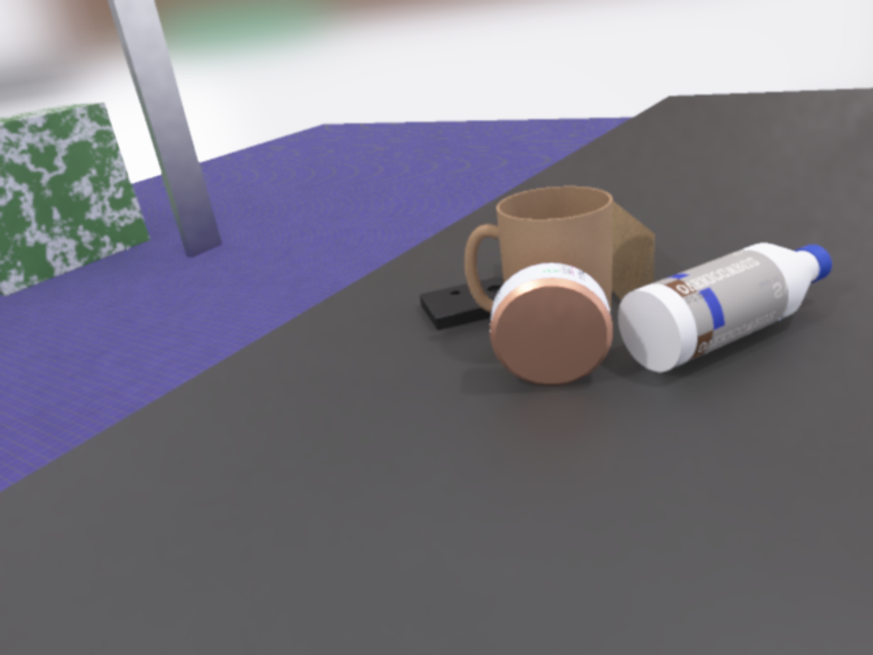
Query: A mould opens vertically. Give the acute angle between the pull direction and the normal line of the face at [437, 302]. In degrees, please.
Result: 1
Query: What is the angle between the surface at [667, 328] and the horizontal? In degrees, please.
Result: 90
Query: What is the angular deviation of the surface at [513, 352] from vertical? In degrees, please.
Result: 0
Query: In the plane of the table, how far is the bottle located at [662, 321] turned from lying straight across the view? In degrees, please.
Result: 29
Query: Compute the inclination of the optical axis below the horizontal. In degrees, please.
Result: 26
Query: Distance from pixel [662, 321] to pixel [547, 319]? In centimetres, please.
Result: 8
